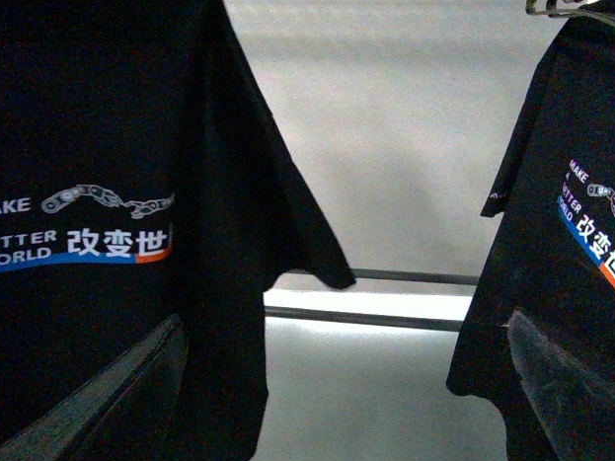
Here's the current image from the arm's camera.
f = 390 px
Of the spot at (135,427) and the spot at (157,216), the camera is farther from the spot at (157,216).
Between the spot at (496,260) and the spot at (135,427), the distance is 760mm.
Of the spot at (75,422) and the spot at (496,260), the camera is farther from the spot at (496,260).
From where the picture was taken, the spot at (487,284) is about 762mm away.
The estimated depth of the spot at (27,267) from the camera is 356mm.
The camera is separated from the spot at (175,348) by 93mm.
As the crow flies, the spot at (175,348) to the spot at (75,422) is 30mm.
